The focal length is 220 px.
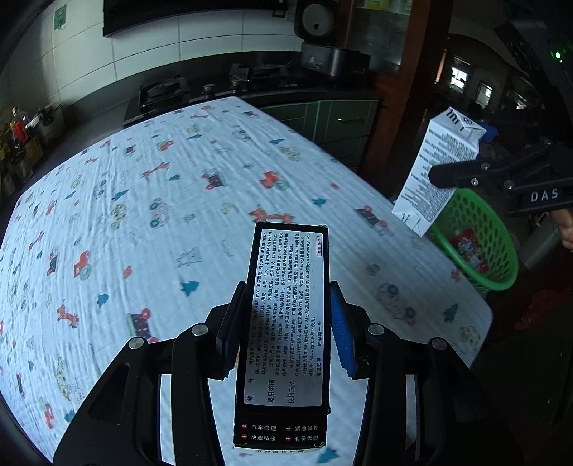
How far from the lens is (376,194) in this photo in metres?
0.300

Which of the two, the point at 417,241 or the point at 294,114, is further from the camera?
the point at 294,114

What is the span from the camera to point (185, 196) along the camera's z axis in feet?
0.880

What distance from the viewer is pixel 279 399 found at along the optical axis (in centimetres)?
7.5

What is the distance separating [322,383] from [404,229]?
9.35 inches

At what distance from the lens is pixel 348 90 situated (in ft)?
2.585

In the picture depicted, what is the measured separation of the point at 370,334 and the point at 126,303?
0.217 m

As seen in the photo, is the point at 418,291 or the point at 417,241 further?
the point at 417,241

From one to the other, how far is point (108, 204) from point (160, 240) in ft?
0.458

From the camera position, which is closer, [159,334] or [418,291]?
[159,334]

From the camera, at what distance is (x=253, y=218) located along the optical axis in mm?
252

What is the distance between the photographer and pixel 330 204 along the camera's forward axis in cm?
27.8

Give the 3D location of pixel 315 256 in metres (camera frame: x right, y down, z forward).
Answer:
(0.015, 0.013, 0.119)

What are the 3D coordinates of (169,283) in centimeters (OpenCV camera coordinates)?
(-11.7, 5.0, 19.0)

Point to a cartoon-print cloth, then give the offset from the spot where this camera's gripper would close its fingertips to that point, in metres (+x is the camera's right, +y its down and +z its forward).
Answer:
[150, 222], offset (-0.170, -0.046, 0.105)

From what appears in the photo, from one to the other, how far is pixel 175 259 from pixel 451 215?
1.866 ft

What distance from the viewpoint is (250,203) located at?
0.268m

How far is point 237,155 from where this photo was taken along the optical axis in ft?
1.114
